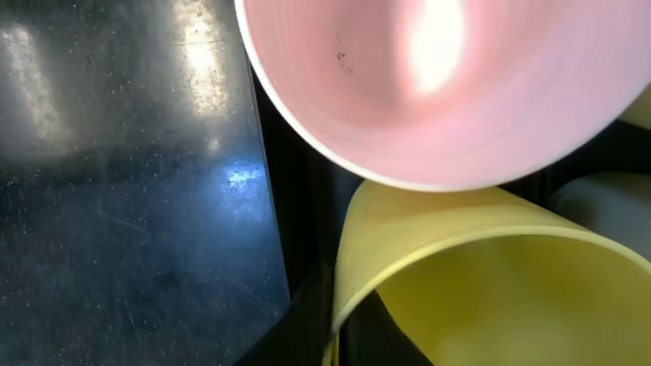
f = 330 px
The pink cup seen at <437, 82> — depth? 13.2 centimeters
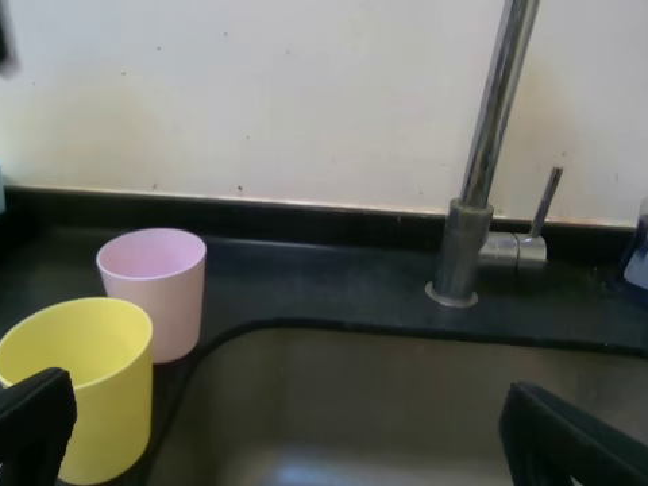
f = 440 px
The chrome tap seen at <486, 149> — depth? 36.7 centimeters
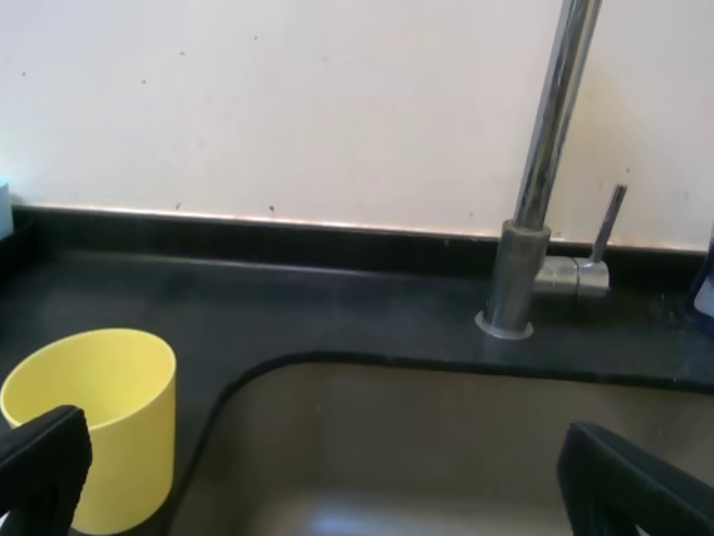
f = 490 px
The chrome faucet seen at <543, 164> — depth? 36.5 centimeters
